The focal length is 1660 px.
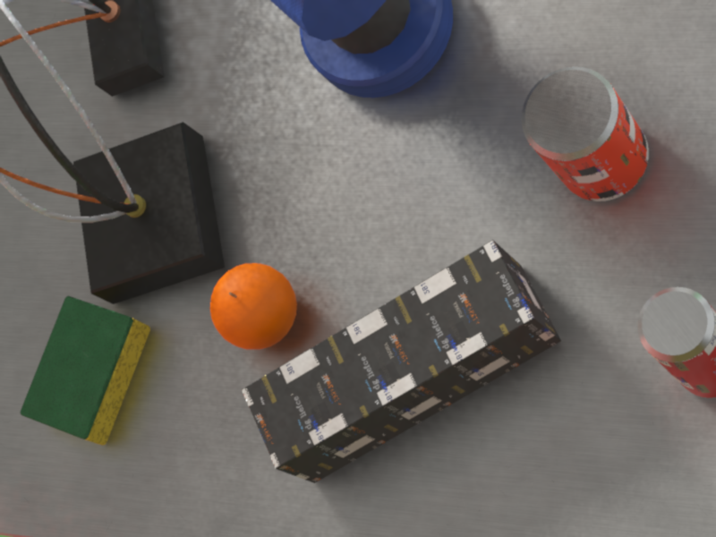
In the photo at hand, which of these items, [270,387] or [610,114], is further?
[270,387]

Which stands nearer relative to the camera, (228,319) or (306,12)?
(306,12)

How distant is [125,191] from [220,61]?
16.2 cm

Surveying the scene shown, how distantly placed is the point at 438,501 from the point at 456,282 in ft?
0.583

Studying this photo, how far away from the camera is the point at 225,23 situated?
4.927 ft

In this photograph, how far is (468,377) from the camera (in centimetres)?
128.3

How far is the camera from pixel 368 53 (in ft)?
4.578

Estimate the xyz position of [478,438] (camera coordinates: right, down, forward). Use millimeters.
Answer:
(95, 134, 1306)

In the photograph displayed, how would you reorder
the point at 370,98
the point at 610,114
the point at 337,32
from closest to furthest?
the point at 610,114 → the point at 337,32 → the point at 370,98

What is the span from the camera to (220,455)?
54.66 inches

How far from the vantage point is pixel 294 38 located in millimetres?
1469

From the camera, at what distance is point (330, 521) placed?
4.379 feet

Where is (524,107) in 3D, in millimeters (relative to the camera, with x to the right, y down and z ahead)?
(125, -121, 1246)

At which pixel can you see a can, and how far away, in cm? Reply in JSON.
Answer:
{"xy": [585, 133], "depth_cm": 122.0}

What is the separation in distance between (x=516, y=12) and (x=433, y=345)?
314mm

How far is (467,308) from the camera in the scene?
1.255 meters

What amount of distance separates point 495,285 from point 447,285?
0.038 m

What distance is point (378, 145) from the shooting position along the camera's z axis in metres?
1.409

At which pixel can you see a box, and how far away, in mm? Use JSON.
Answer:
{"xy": [400, 364], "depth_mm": 1264}
